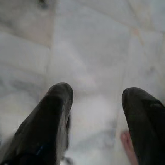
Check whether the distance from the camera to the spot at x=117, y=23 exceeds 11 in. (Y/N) Y
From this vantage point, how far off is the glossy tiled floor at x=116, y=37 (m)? About 0.652 m
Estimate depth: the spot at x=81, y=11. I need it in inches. About 25.1 in
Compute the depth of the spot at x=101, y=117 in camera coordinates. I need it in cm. About 65.8 cm
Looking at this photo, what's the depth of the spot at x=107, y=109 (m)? About 0.659 m
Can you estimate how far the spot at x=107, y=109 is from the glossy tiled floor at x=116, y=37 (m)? About 0.307 m
